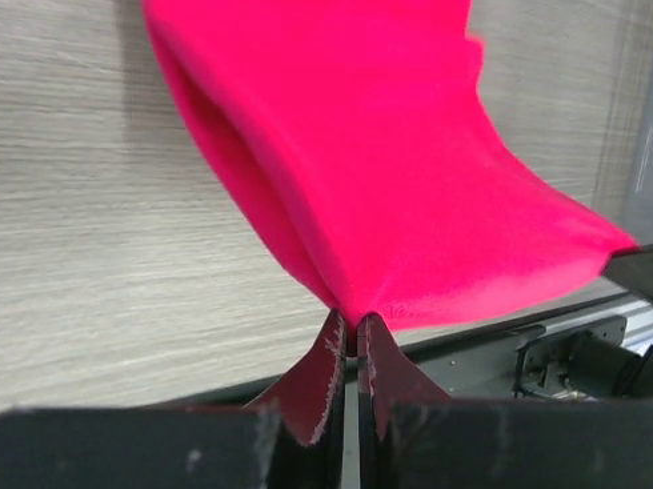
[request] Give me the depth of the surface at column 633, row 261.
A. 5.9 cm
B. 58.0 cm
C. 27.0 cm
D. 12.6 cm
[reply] C
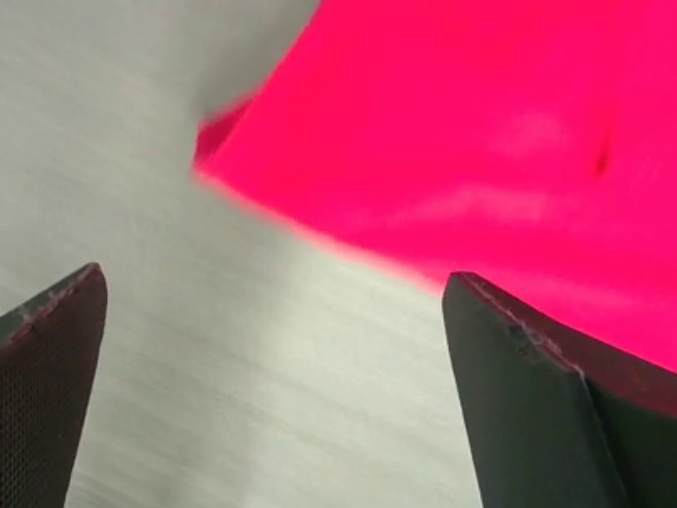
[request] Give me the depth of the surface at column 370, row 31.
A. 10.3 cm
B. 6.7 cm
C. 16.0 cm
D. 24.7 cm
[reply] D
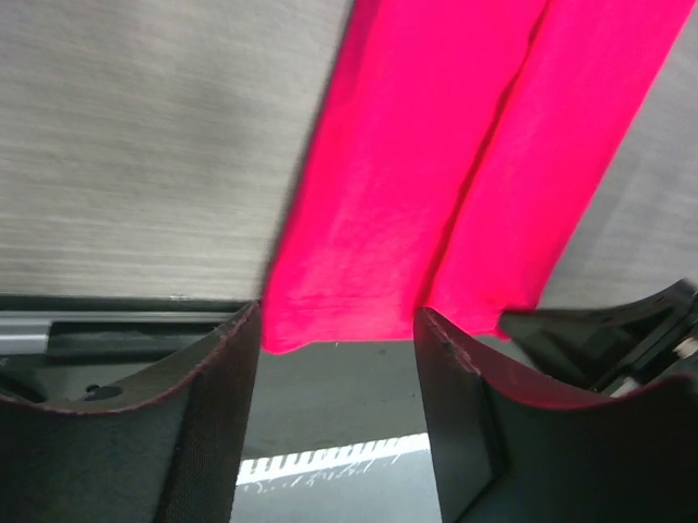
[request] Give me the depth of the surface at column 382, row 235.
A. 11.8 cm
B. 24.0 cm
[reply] B
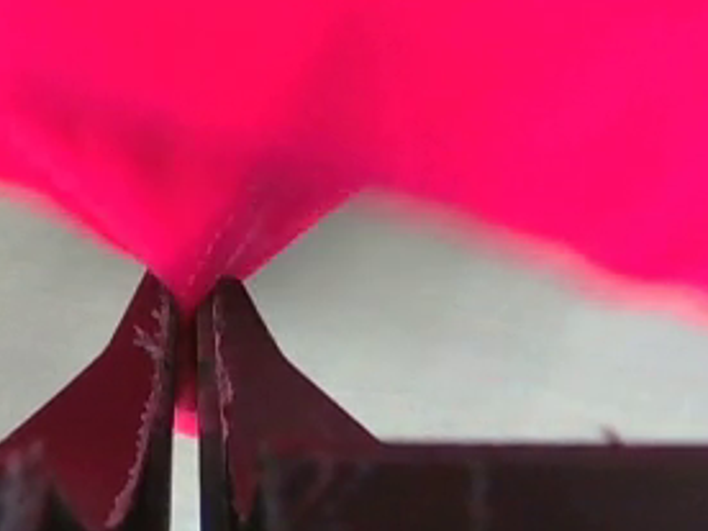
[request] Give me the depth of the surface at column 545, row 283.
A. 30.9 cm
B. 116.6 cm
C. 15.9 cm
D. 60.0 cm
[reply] C
